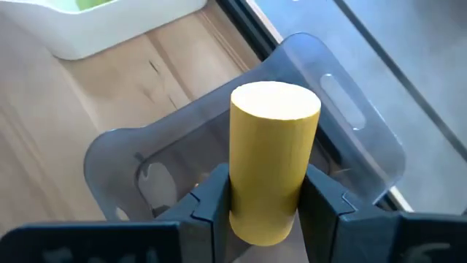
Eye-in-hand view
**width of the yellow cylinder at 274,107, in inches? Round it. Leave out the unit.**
1

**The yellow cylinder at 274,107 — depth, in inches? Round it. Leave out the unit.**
3

